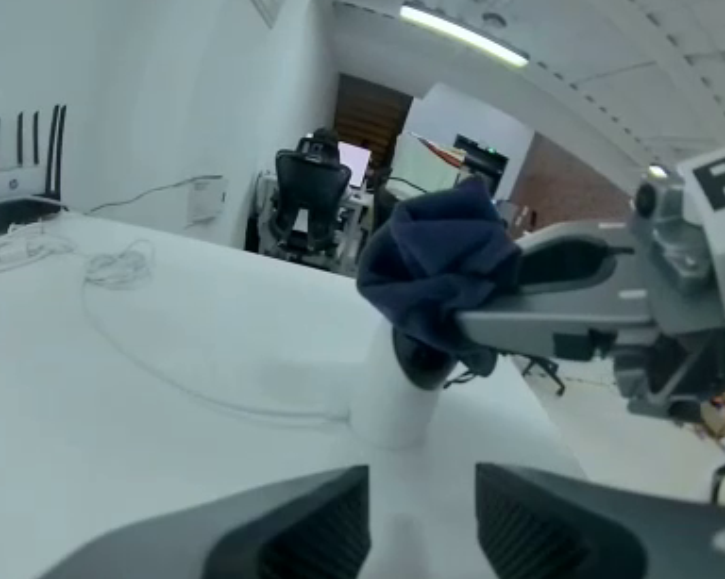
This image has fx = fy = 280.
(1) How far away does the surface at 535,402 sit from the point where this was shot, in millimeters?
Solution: 310
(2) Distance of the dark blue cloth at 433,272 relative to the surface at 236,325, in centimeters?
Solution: 26.0
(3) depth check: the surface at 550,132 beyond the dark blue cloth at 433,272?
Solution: yes
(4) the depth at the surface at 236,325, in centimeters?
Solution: 31.7
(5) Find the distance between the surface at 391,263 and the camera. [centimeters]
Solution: 14.6
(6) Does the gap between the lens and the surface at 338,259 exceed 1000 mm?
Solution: yes
